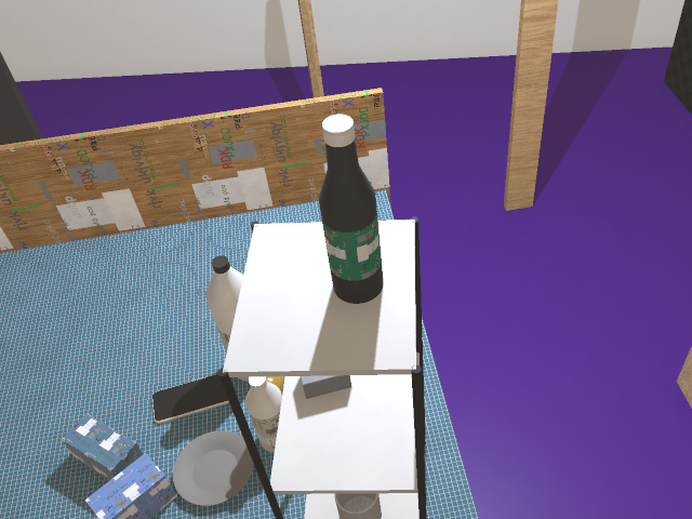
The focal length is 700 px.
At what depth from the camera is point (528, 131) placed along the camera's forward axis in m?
2.552

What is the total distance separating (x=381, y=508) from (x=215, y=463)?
326 mm

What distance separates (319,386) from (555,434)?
131.7 centimetres

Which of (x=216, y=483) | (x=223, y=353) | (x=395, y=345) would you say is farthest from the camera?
(x=223, y=353)

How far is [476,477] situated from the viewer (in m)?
2.057

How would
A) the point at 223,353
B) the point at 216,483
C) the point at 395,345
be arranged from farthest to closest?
the point at 223,353 → the point at 216,483 → the point at 395,345

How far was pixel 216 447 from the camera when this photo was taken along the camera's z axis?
4.436 feet

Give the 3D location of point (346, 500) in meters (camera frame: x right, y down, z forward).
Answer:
(0.001, 0.421, 1.234)

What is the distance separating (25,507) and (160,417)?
10.83 inches

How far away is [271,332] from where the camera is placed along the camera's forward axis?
2.624 ft

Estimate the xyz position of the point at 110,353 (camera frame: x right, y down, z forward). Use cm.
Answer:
(-50.5, 20.1, 154.6)

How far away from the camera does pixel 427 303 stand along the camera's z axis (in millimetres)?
2535

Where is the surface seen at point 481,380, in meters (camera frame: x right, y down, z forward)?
(0.445, 0.396, 2.286)

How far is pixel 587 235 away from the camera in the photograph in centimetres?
269.2

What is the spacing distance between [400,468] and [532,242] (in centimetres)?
187.2

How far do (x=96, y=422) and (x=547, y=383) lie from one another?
1.447m

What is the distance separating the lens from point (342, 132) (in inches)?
26.06

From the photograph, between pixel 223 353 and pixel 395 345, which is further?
pixel 223 353

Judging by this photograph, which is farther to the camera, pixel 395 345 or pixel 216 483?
pixel 216 483

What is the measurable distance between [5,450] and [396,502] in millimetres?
768

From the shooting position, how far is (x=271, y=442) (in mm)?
1313

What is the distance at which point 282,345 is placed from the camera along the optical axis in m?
0.786
